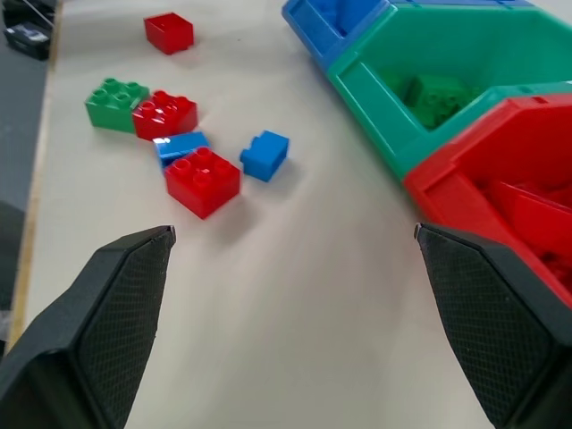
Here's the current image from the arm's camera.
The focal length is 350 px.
Say someone nudges the green block at column 112, row 103 straight away from the middle of the picture. Would it slide left or right?
left
Which way should I push the green block at column 112, row 103 to get it closer to the blue block at column 266, row 154: right or left, from the camera's view?
right
If the photo were a map with north at the top, would the red block at column 203, row 180 be south of the green block at column 112, row 103?
yes
In a top-to-bottom list of what's in the photo, would the red block at column 203, row 180 be placed after the green block at column 112, row 103?
yes
